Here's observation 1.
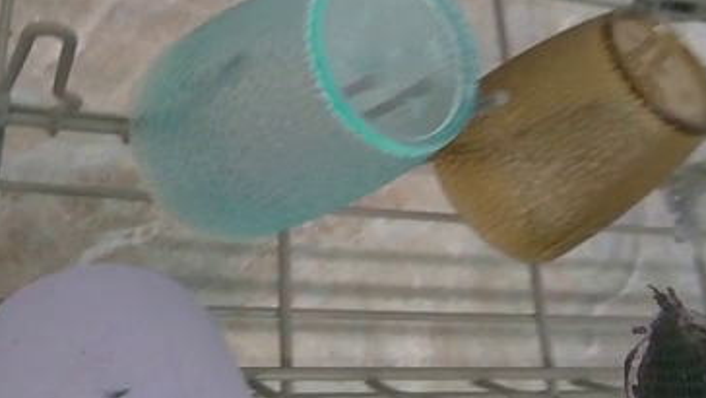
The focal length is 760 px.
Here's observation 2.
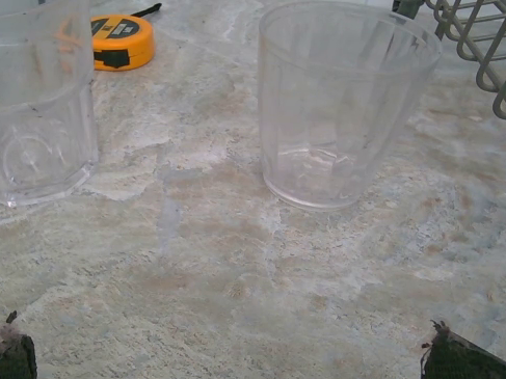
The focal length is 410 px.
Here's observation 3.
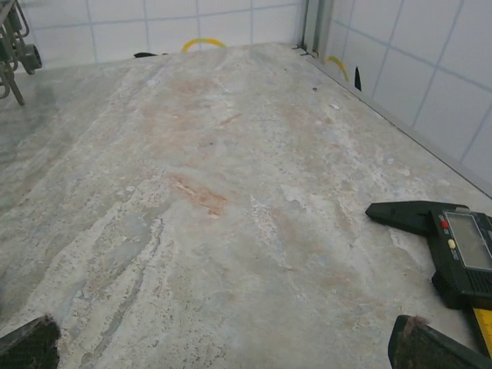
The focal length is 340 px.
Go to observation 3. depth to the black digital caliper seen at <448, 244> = 0.17 m.
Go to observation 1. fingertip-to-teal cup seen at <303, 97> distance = 0.10 m.
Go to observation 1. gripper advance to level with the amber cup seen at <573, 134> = 0.14 m.
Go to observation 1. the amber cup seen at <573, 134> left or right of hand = Right.
